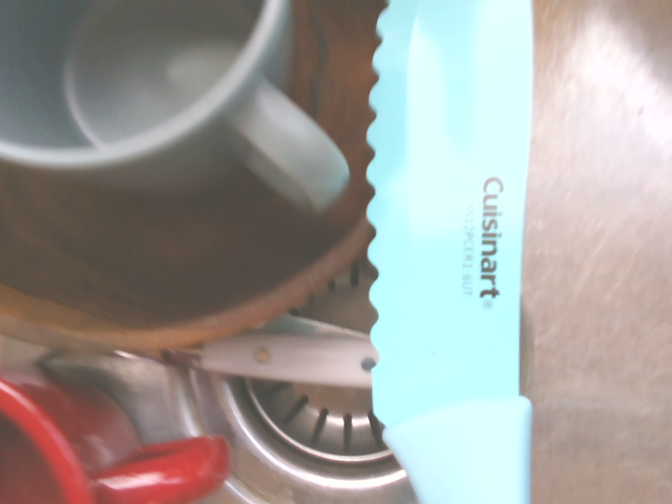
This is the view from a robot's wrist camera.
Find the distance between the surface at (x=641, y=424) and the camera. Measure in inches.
8 in or so.
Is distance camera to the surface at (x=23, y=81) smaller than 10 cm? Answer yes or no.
no
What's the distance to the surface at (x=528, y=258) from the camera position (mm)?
Looks like 223 mm.
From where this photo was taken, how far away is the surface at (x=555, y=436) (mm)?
Around 215 mm.
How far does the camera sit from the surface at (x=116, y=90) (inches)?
I'd say 8 in.
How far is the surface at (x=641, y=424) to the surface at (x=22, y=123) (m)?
I'd say 0.21 m.
